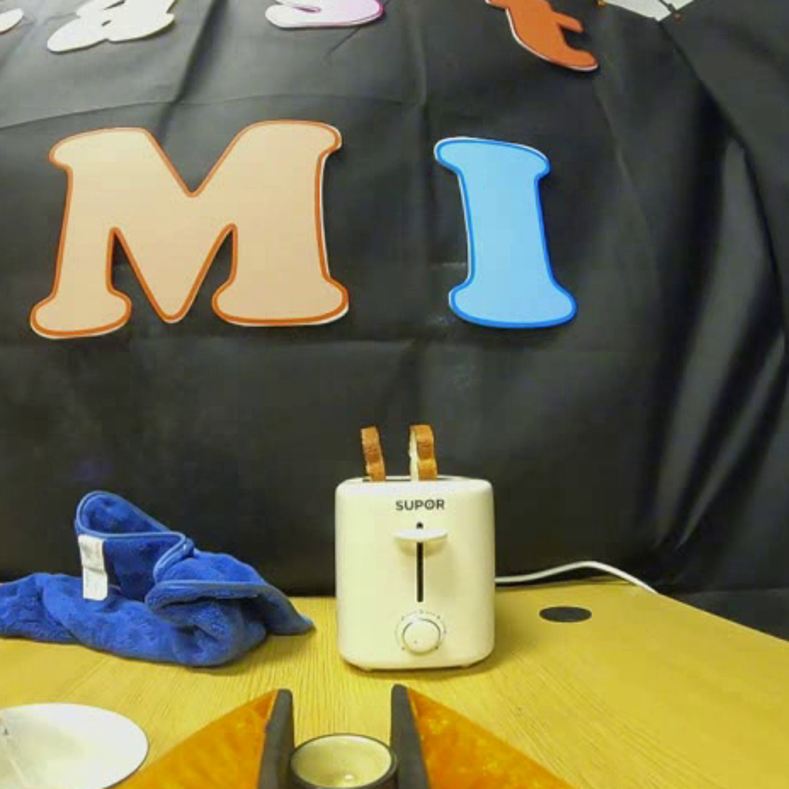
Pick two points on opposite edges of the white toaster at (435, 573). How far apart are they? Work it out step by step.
Real span ≈ 12.7 cm
Edge pixels: (335, 573), (493, 573)
Span in pixels = 493 - 335 = 158 px
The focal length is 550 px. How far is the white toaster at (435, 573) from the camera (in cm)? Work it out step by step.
Depth = focal length · real span / span in pixels = 550 · 12.7 / 158 = 44.2 cm
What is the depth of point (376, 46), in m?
0.618
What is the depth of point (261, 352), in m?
0.630
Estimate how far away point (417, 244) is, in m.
0.635
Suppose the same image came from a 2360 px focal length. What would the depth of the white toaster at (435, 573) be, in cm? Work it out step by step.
Depth = focal length · real span / span in pixels = 2360 · 12.7 / 158 = 189.7 cm
